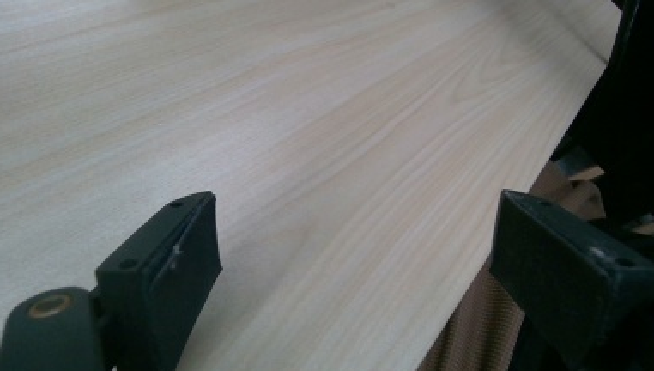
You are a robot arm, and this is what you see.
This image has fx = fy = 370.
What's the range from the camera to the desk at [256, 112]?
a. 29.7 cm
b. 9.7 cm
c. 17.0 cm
c

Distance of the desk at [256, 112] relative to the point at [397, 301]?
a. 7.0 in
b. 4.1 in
b

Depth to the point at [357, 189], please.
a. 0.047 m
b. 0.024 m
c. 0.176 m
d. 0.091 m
c

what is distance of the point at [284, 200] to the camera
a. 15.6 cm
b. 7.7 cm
a

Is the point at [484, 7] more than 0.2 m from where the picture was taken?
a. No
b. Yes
b

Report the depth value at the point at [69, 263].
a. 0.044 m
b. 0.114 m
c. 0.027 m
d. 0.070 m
b

